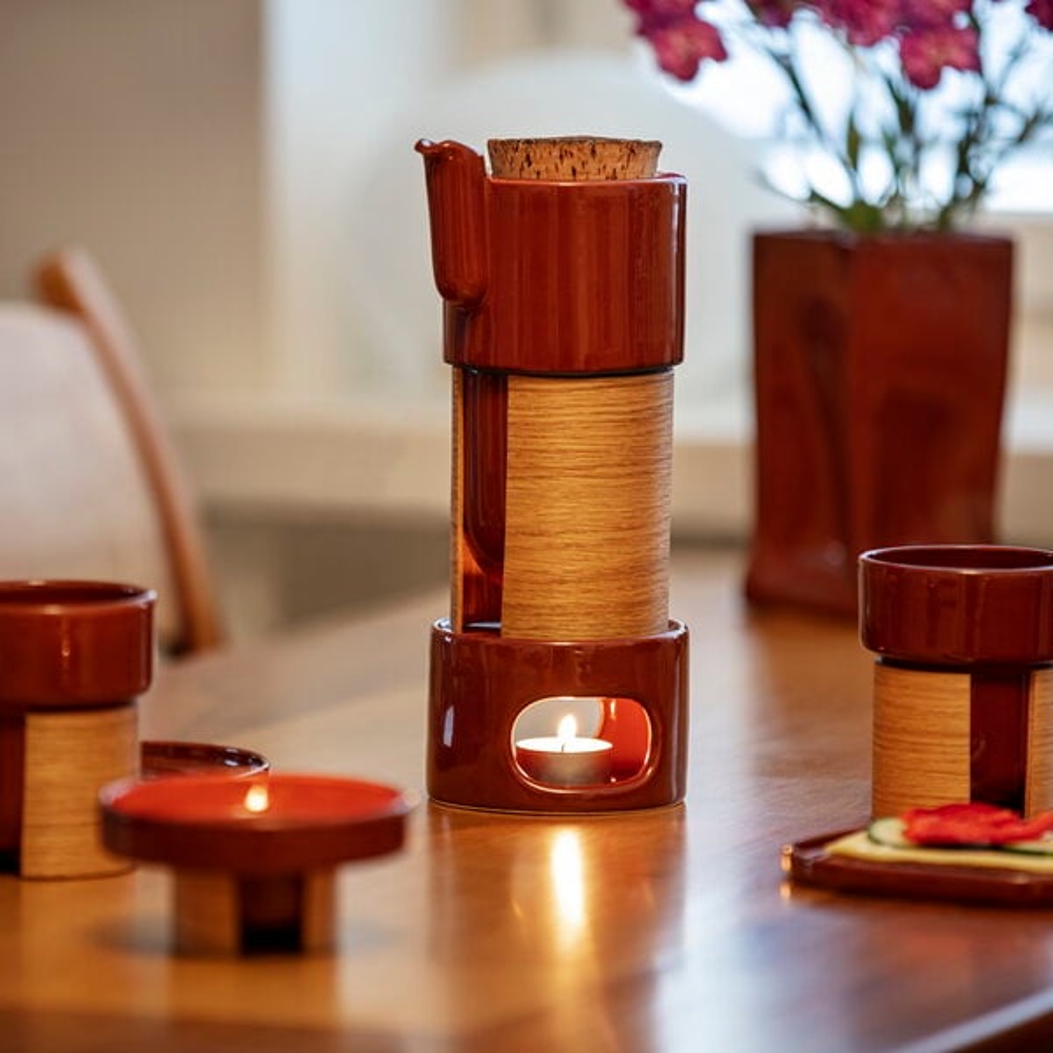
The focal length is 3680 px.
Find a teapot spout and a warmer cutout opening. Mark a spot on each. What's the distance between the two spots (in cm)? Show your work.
Teapot spout: pixel (457, 220), depth ≈ 142.3 cm
Warmer cutout opening: pixel (581, 741), depth ≈ 147.4 cm
Gap in the image plane ≈ 21.0 cm
Depth gap = 147.4 − 142.3 = 5.1 cm
Straight-line distance = √(gap in the image plane² + depth gap²) = √(21.0² + 5.1²) = 21.6 cm
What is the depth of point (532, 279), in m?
1.427
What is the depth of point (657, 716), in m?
1.452
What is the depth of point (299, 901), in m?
1.237
